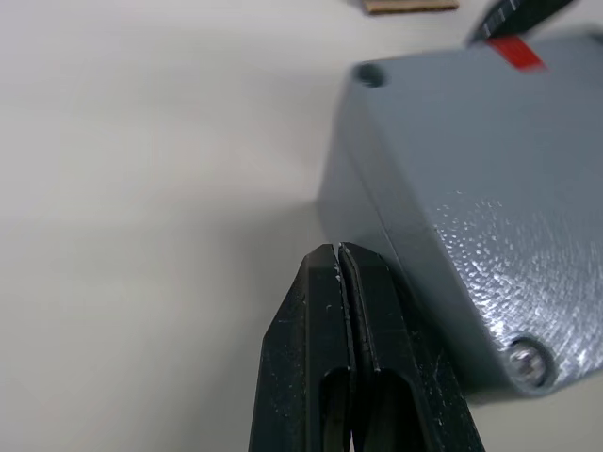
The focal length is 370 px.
Input: Check: pixel column 373, row 239 nearer than 0.03 metres to camera?
Output: no
Input: I want to know how far pixel column 446, row 185 is from the camera.
Output: about 0.071 metres
Input: I'm wondering how far pixel column 373, row 239 is from pixel column 396, row 210.
Output: about 0.013 metres
